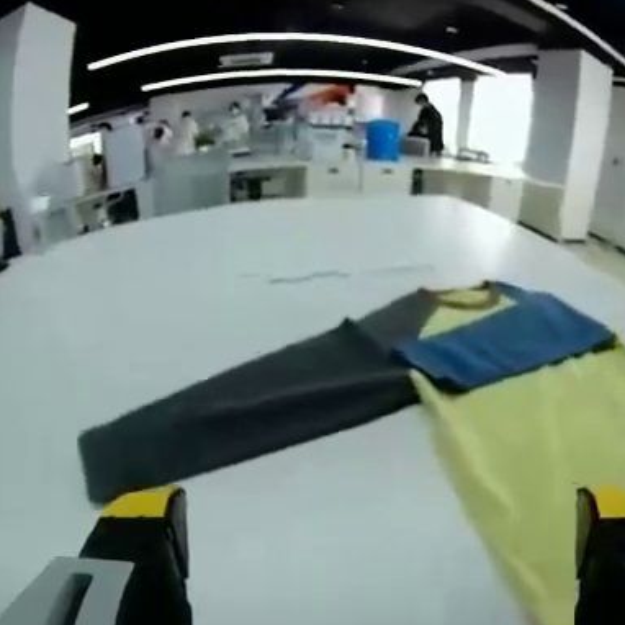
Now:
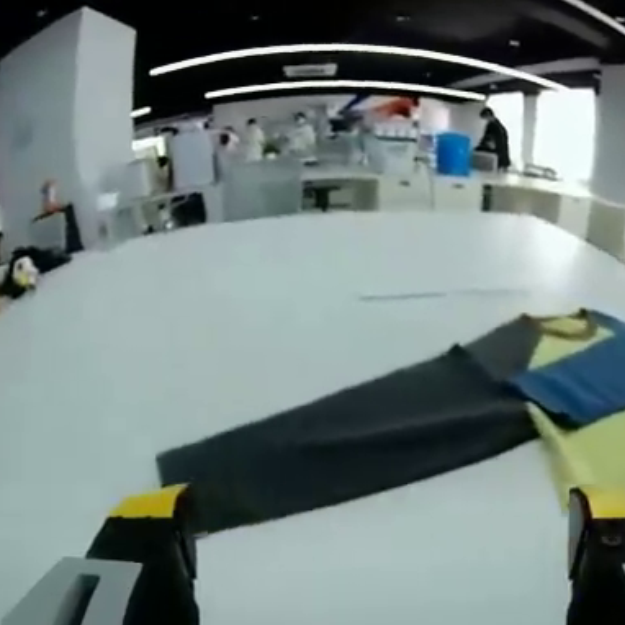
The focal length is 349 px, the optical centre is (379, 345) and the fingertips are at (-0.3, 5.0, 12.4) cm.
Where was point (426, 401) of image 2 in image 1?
[308, 372]
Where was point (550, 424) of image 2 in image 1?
[432, 389]
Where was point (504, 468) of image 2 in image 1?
[384, 432]
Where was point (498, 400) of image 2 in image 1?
[381, 368]
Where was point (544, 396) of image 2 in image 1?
[429, 363]
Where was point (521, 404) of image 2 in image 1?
[403, 371]
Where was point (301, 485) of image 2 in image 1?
[193, 452]
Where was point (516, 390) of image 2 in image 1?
[401, 358]
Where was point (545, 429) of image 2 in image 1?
[427, 394]
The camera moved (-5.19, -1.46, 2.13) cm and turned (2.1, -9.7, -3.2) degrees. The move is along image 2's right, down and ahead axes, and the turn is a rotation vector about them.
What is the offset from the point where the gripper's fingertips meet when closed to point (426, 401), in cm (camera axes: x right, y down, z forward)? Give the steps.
Same point in image 1: (308, 372)
Lens distortion: small
Corrected for the turn = (308, 372) rotated by (-2.1, 9.7, 3.2) degrees = (366, 382)
Disparity in x = 366 - 426 = -60 px
Pixels from centre = 366 - 379 = -13 px
Depth = (focal length * move right - pixels from centre * move ahead) / disparity = (349 * (-5.19) - (-13) * 2.13) / (-60) = (-1811.31 - (-27.69)) / (-60) = -1783.62 / (-60) = 29.7 cm
Right of the camera = (x - centre x) * depth / focal length = (426 - 379) * 29.7 / 349 = 4.0 cm
Down from the camera = (y - centre y) * depth / focal length = (401 - 345) * 29.7 / 349 = 4.8 cm
Offset = (right, down, depth) - fingertips = (4.0, 4.8, 29.7) - (-0.3, 5.0, 12.4) = (4.3, -0.2, 17.3) cm
Between the fingers? no
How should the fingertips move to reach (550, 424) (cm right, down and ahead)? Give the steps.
Same point in image 1: (432, 389)
Lens distortion: too large to triangulate
Depth ~ 27.0 cm
Right of the camera ~ 14.8 cm
Down from the camera ~ 6.8 cm
Offset = (right, down, depth) - fingertips = (14.8, 6.8, 27.0) - (-0.3, 5.0, 12.4) = (15.1, 1.8, 14.6) cm
Between the fingers? no
